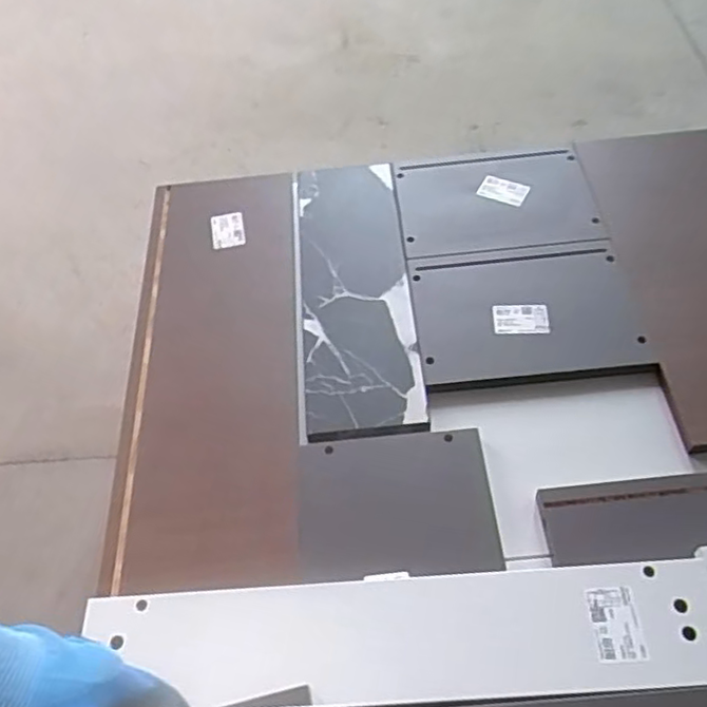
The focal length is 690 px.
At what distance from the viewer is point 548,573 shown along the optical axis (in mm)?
609

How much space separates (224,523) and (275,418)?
0.128 metres

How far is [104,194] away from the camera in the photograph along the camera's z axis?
1637 mm

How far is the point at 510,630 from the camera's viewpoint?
582 millimetres

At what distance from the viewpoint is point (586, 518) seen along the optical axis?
0.654m

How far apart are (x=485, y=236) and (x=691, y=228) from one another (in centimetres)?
24.8

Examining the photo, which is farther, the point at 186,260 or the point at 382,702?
the point at 186,260

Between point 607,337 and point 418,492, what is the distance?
0.948 ft

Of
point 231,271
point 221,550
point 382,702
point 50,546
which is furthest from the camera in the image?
point 50,546

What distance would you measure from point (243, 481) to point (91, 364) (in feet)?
2.279

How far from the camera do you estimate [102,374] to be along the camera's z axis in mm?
1259

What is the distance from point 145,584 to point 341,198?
0.548 metres

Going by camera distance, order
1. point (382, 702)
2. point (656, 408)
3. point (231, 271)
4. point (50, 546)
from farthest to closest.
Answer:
point (50, 546) → point (231, 271) → point (656, 408) → point (382, 702)

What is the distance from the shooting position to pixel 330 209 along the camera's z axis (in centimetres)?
92.9

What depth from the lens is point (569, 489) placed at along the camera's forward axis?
67.5 cm

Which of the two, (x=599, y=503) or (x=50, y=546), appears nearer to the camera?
(x=599, y=503)

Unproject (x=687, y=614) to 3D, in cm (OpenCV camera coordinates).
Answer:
(28.1, 22.0, 58.4)

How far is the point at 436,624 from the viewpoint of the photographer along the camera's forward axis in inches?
23.17

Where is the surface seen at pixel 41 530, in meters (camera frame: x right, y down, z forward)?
(-0.512, 0.290, 1.139)

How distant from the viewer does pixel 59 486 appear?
3.759ft

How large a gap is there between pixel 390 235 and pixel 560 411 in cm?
31.1

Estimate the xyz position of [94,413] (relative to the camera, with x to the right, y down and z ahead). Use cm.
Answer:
(-44.8, 10.3, 119.8)

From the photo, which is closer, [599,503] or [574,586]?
[574,586]
